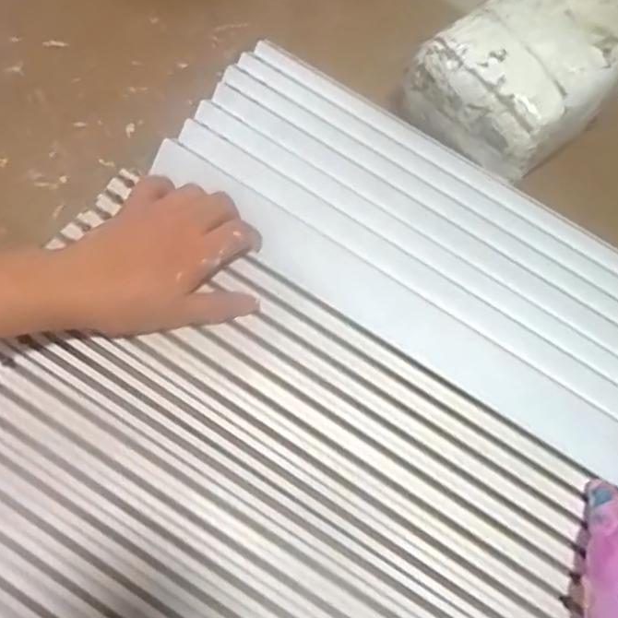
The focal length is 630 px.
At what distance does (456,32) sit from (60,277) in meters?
0.330

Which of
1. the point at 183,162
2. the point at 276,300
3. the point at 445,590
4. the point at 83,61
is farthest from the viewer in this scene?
the point at 83,61

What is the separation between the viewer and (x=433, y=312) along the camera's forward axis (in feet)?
1.512

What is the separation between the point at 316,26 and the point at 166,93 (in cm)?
16.2

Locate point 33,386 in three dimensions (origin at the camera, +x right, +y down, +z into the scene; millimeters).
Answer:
(-173, 48, 396)

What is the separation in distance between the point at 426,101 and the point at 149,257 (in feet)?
0.847

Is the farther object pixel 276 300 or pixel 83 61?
pixel 83 61

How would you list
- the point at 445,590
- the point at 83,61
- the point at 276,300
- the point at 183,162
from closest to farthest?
the point at 445,590 < the point at 276,300 < the point at 183,162 < the point at 83,61

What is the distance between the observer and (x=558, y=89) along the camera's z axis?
17.98 inches

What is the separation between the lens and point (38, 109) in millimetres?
529

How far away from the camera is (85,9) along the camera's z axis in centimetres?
57.2

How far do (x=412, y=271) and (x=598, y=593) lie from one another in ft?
0.770

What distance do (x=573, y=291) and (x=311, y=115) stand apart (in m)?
0.245

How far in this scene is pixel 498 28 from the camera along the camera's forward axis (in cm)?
47.0

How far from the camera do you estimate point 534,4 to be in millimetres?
485

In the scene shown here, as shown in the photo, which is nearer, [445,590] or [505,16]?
[445,590]

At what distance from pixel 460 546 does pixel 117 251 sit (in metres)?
0.277

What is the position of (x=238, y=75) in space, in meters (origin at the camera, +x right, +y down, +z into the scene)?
(-0.057, -0.190, 0.515)

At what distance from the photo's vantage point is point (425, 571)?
15.05 inches

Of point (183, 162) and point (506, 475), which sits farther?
point (183, 162)

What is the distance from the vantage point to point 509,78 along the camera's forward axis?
45.3cm

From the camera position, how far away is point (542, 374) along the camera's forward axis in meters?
0.447

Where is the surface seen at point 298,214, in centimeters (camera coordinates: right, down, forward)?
(-0.8, -7.1, 47.5)
